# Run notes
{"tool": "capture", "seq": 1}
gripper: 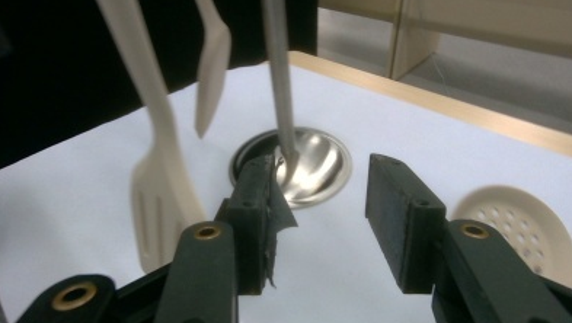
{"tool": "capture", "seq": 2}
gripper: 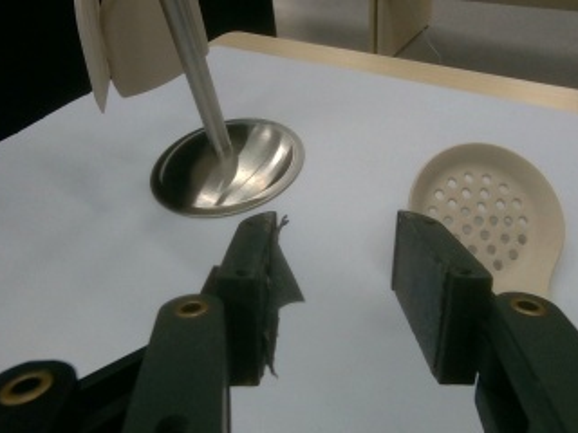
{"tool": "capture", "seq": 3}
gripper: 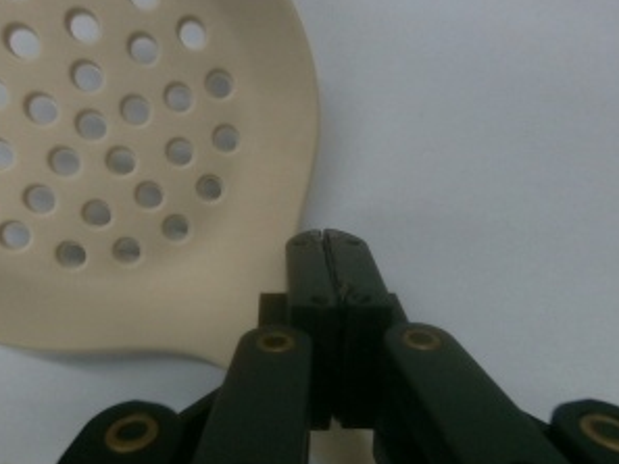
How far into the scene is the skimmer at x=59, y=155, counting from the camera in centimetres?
10.3
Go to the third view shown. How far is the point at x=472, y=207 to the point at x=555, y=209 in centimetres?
2.2
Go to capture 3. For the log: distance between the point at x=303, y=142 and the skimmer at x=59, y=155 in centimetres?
5.8
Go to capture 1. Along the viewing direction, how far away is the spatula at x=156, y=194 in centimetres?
17.4
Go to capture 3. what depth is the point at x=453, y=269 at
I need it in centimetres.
12.5
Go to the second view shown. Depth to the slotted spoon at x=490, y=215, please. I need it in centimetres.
25.7
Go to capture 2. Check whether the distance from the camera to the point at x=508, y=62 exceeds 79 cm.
yes
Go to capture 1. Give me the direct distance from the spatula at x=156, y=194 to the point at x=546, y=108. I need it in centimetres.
206.3
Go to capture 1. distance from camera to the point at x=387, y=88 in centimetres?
55.1
